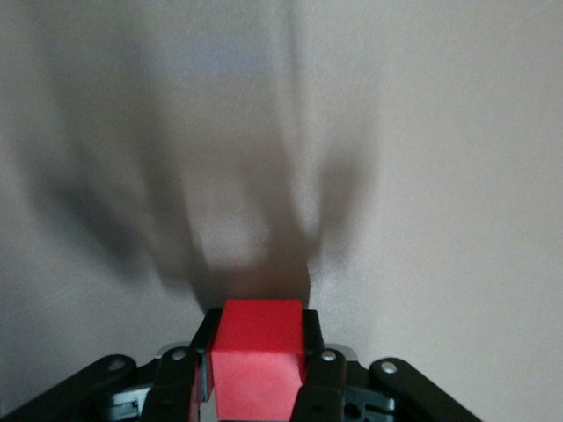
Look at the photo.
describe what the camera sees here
A black gripper holds a red block between its fingers over a plain light grey surface, with blurry shadows cast on it.
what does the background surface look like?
It's a plain, smooth, light grey surface.
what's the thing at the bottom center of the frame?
a red block
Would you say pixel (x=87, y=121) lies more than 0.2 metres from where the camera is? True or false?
false
